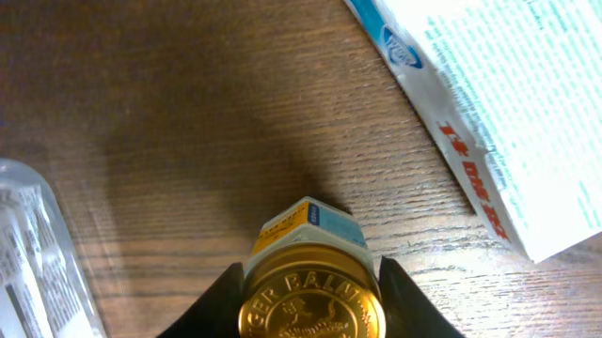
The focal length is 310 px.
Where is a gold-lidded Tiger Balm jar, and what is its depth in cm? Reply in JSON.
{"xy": [312, 294], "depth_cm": 7.4}
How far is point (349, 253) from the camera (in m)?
0.082
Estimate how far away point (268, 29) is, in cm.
11.4
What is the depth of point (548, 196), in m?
0.088
